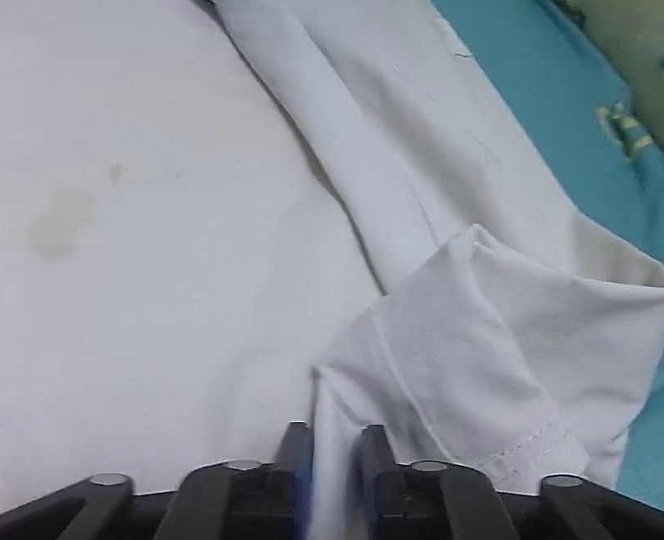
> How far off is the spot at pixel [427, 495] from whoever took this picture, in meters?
0.105 meters
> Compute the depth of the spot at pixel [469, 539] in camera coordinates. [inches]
3.1 inches
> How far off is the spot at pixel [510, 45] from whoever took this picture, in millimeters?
396 millimeters
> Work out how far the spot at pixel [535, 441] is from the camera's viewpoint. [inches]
5.8 inches
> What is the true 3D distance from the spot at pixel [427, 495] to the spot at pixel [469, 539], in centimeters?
2.7 centimeters
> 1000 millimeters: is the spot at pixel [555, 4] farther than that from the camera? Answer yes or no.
no
